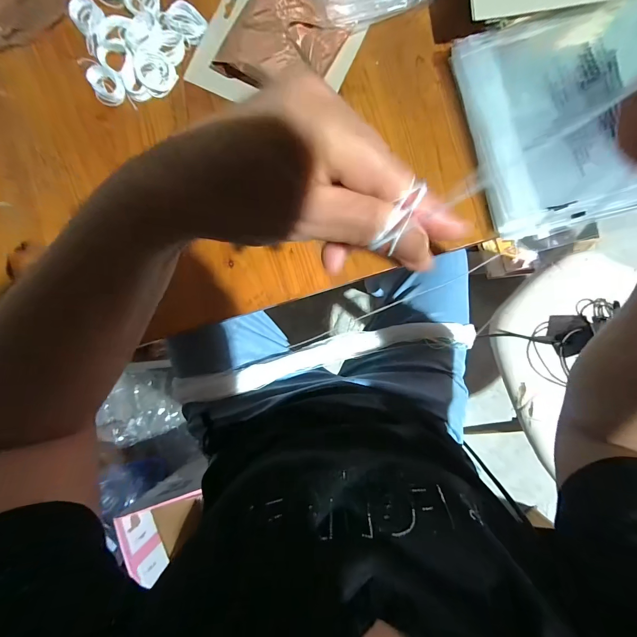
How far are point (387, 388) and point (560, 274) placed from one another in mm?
413

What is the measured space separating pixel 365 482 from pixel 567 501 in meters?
0.165

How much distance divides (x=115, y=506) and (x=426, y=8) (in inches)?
52.07

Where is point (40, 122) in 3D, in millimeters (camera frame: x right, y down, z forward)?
(-300, -211, 331)

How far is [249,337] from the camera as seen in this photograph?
0.444 m

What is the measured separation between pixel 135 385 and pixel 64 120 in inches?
37.57

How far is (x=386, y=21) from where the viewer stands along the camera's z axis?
336 millimetres

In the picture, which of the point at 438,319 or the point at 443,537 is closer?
the point at 443,537

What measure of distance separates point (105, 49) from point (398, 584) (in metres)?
0.555

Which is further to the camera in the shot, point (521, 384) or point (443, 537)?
point (521, 384)

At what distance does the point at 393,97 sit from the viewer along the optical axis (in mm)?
343

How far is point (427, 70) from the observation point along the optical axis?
0.339m

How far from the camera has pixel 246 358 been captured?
0.440 meters

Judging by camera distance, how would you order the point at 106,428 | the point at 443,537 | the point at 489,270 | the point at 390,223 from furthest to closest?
the point at 106,428 → the point at 489,270 → the point at 443,537 → the point at 390,223

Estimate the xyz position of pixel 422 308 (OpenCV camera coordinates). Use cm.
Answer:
(17.4, -1.7, 51.4)

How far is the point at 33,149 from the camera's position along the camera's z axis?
33.1 centimetres

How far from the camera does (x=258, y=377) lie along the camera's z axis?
1.415 feet

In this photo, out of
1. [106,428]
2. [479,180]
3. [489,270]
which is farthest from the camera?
[106,428]

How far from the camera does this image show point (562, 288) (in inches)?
21.87

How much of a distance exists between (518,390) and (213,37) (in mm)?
713

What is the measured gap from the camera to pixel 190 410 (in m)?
0.439

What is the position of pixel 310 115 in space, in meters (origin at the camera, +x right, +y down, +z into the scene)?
(-0.003, -0.072, 0.109)

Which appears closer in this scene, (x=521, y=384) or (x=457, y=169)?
(x=457, y=169)
